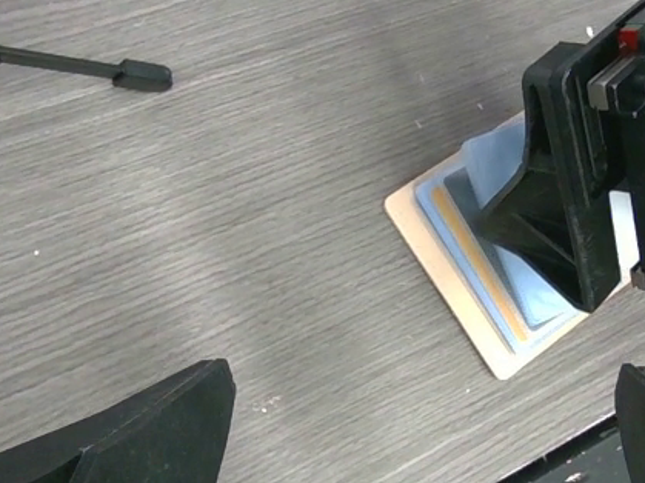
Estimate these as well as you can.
**Question:** What's the z-distance of the spot at (270,199) from the camera? [millimeters] Just the number.
**Answer:** 306

**Question:** the depth at the spot at (25,369)? [millimeters] Just the number.
**Answer:** 281

**Question:** how much behind the spot at (636,211) is the spot at (93,89)
[millimeters] Just the number.
**Answer:** 90

**Question:** Give the depth of the spot at (496,274) relative to the camera. [millimeters] Just the number.
**Answer:** 319

**Question:** The spot at (502,40) — depth? [millimeters] Just the number.
**Answer:** 336

**Question:** The spot at (270,199) from the spot at (636,211), distance? [millimeters] Just the number.
**Answer:** 159

**Question:** how far between the spot at (25,369) and the spot at (187,120)
[millimeters] Just the number.
**Answer:** 121

